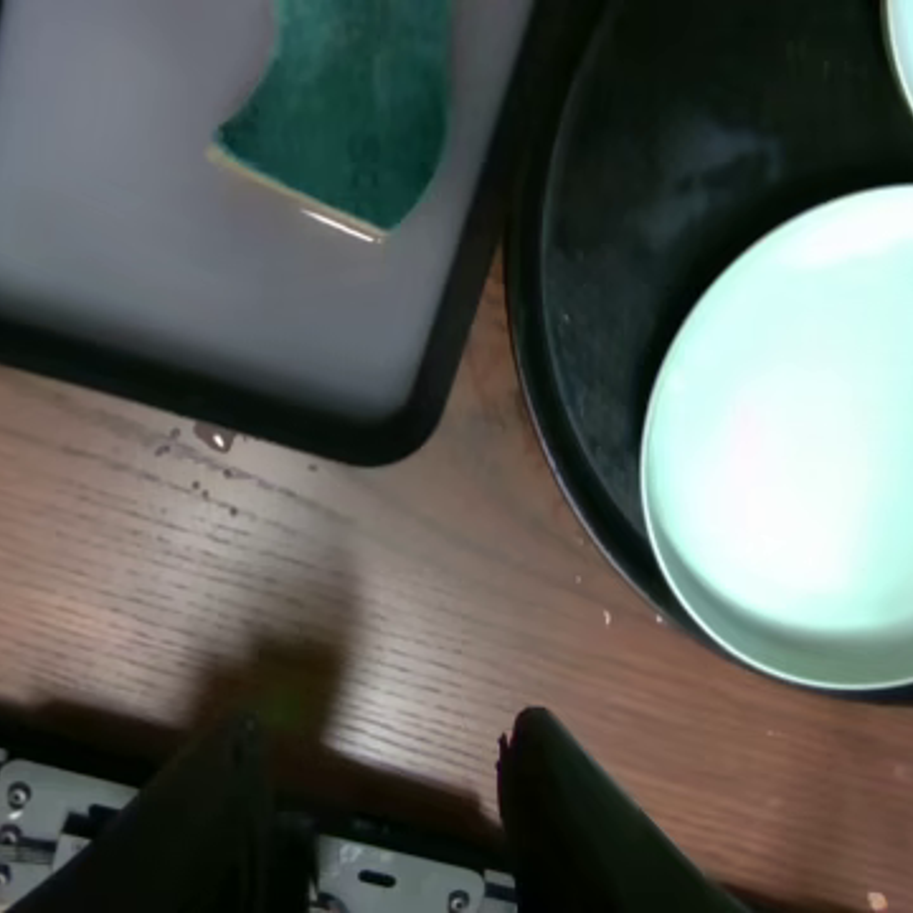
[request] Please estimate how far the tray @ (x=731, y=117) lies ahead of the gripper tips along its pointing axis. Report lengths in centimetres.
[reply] 24.0 cm.
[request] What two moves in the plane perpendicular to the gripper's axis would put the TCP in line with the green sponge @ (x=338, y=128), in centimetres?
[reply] 1.5 cm to the left; 5.1 cm up.
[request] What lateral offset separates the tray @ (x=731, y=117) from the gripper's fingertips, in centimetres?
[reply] 12.1 cm to the right.
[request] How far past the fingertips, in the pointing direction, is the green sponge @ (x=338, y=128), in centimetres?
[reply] 20.5 cm.
